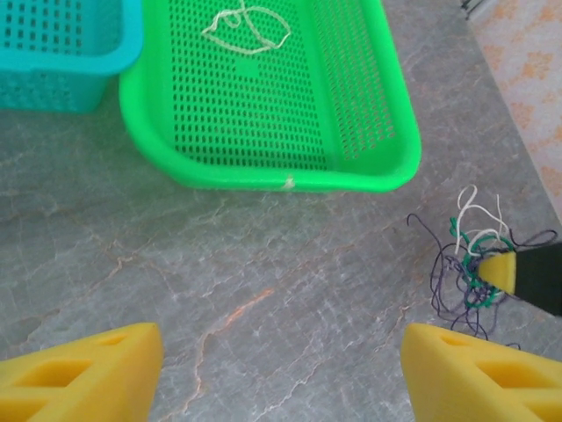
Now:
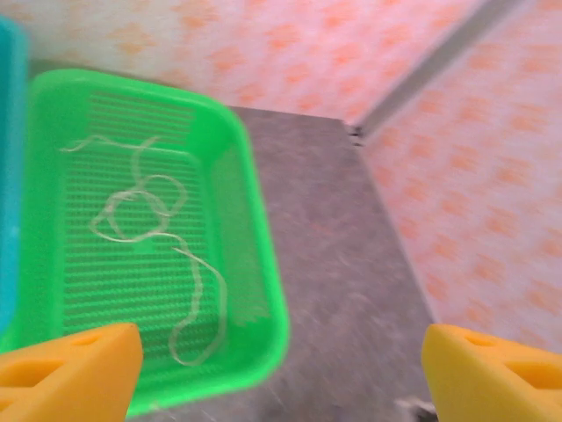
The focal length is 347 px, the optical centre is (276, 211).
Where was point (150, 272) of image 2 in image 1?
[256, 96]
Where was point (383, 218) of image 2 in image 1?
[496, 94]
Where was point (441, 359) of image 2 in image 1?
on the gripper
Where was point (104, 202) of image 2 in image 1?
[209, 20]
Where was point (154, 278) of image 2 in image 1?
[260, 101]
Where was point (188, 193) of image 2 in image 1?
[290, 28]
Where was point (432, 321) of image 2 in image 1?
[551, 207]
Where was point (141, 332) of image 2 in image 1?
[250, 150]
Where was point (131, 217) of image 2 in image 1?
[234, 40]
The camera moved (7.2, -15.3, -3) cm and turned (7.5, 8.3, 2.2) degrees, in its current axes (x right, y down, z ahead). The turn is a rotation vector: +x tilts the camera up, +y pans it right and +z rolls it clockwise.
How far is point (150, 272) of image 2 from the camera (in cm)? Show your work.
In image 1: (256, 96)
Lens distortion: small
Corrected for the turn = (256, 96) rotated by (-7.5, -8.3, -2.2) degrees = (203, 145)
Disparity in y = 145 - 272 = -127 px
Pixels from centre = 145 - 211 = -66 px
Depth = (focal length * move down - pixels from centre * move ahead) / disparity = (347 * (-15.3) - (-66) * (-3)) / (-127) = (-5309.1 - 198) / (-127) = -5507.1 / (-127) = 43.4 cm
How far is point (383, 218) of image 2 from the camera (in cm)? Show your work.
In image 1: (496, 94)
Lens distortion: small
Corrected for the turn = (496, 94) rotated by (-7.5, -8.3, -2.2) degrees = (422, 143)
Disparity in y = 143 - 218 = -75 px
Pixels from centre = 143 - 211 = -68 px
Depth = (focal length * move down - pixels from centre * move ahead) / disparity = (347 * (-15.3) - (-68) * (-3)) / (-75) = (-5309.1 - 204) / (-75) = -5513.1 / (-75) = 73.5 cm
